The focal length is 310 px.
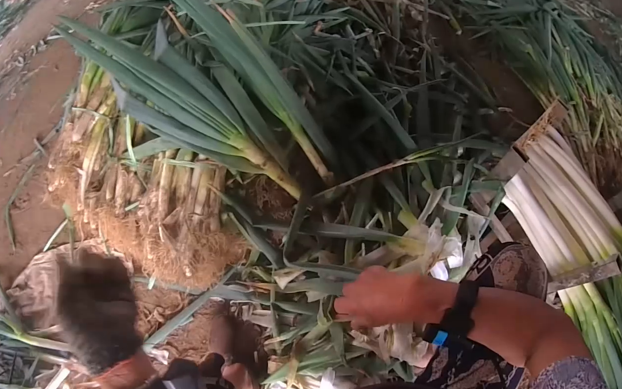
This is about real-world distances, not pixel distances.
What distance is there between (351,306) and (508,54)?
1156mm

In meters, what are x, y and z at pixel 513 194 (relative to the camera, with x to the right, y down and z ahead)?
(0.419, -0.021, 0.524)

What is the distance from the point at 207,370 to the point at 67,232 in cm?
82.5

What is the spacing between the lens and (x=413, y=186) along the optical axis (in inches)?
26.80

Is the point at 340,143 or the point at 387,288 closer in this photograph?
the point at 387,288

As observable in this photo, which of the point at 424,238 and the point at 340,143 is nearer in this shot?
the point at 424,238

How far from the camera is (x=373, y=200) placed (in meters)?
0.660

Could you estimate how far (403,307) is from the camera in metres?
0.324

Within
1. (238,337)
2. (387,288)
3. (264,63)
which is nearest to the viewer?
(387,288)

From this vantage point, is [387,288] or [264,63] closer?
[387,288]

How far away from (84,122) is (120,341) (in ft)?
2.192

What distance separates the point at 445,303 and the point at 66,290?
38.8cm

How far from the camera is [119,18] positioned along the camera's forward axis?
64.7cm

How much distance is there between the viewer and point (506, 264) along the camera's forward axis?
31.4 centimetres

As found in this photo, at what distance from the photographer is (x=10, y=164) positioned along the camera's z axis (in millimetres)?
1018

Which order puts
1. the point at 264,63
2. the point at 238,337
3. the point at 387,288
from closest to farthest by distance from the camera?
the point at 387,288 → the point at 264,63 → the point at 238,337

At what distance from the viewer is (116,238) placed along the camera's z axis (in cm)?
66.1

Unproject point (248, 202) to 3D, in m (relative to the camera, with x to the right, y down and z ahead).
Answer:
(-0.140, 0.017, 0.673)

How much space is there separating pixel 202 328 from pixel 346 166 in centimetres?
54.2

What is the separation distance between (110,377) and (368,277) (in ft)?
1.057

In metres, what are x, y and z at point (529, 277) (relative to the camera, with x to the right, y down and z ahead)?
(0.271, 0.081, 0.288)

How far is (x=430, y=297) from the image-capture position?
1.017 feet

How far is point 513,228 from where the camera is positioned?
2.267 feet
